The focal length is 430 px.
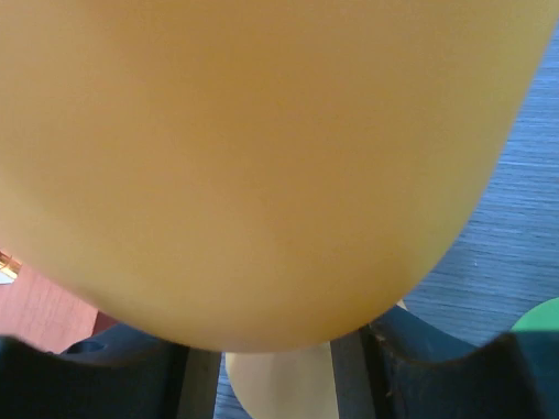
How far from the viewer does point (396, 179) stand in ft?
0.183

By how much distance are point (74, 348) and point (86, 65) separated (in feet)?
0.171

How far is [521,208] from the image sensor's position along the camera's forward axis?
18.7cm

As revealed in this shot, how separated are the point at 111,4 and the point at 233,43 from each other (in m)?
0.012

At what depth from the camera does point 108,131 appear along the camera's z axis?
0.153 feet

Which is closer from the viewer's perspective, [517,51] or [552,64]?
[517,51]

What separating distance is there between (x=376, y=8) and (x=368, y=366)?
5.7cm

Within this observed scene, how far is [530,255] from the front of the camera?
175 millimetres

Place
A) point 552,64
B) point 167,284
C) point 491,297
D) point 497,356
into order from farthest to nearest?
point 552,64, point 491,297, point 167,284, point 497,356

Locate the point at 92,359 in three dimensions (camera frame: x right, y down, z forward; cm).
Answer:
(-2.6, 2.1, 6.1)

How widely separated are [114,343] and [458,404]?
0.187ft

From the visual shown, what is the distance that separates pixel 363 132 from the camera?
5.1 cm

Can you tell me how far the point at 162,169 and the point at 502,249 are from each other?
16.9cm

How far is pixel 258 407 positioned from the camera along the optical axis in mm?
160

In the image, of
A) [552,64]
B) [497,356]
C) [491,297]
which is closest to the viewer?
[497,356]

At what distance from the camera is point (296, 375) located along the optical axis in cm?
16.4

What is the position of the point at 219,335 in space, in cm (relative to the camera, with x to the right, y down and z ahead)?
(-1.0, 2.1, 7.1)

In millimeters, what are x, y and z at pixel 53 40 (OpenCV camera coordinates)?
(-22, -16, 41)

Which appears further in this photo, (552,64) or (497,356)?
(552,64)

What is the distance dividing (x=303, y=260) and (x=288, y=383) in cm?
11.8

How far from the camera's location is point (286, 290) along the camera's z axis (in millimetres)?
64

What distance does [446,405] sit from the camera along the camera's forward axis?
4.8 cm

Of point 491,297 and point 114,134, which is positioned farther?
point 491,297
